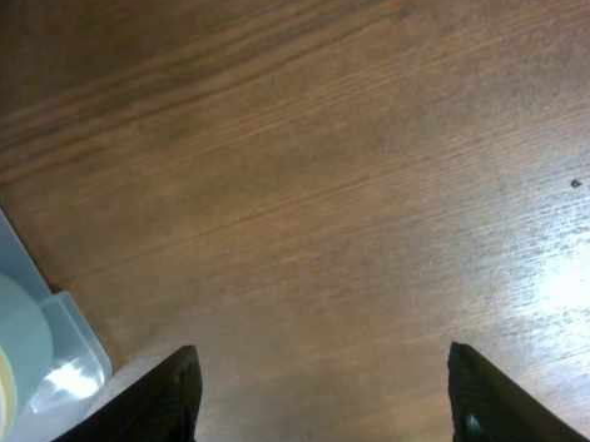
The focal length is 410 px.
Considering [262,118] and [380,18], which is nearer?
[380,18]

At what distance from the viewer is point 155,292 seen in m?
0.265

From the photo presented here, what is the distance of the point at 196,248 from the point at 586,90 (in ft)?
0.764

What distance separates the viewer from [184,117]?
0.756 ft

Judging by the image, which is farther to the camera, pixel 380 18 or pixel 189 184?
pixel 189 184

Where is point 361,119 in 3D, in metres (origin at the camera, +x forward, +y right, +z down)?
(0.218, 0.036, -0.055)

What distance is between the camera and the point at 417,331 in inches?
9.84

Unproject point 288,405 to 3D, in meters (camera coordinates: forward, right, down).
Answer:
(0.278, -0.004, 0.126)

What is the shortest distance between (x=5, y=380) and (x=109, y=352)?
68 mm

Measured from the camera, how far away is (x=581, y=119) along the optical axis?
0.204 metres

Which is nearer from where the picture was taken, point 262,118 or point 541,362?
point 262,118

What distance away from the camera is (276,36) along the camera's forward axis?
0.696 feet

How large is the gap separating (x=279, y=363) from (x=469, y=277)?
133mm

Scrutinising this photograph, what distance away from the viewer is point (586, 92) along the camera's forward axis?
0.199 meters

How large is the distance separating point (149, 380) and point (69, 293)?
0.233 metres

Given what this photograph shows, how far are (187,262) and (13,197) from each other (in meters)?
0.115

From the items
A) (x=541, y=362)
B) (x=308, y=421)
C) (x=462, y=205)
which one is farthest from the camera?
(x=308, y=421)

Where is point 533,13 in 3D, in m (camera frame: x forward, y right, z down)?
(0.193, 0.118, -0.103)

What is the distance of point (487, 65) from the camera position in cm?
20.2

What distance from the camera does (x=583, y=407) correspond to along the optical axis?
0.824 ft

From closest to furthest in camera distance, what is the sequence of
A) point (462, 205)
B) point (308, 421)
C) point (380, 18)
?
1. point (380, 18)
2. point (462, 205)
3. point (308, 421)

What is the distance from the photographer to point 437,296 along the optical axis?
24.2 centimetres

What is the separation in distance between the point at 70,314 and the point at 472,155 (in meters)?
0.268
